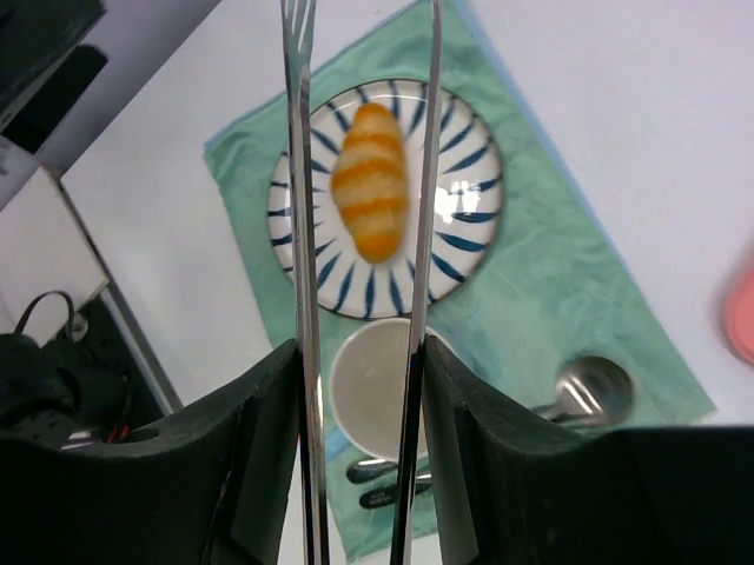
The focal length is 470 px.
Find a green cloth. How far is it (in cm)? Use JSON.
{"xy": [550, 297], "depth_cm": 33.6}
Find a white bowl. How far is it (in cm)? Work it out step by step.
Position in the image: (368, 376)
Edges: (361, 448), (372, 323)
Apparent size = √((372 − 361)² + (448 − 323)²) = 125 px
True size ≈ 7.4 cm
Distance from the camera = focal length × true size / apparent size = 470 × 7.4 / 125 = 27.8 cm
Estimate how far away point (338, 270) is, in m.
0.39
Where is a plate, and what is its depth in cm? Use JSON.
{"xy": [357, 288], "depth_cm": 38.0}
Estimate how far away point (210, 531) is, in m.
0.06
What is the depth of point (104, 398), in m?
0.41
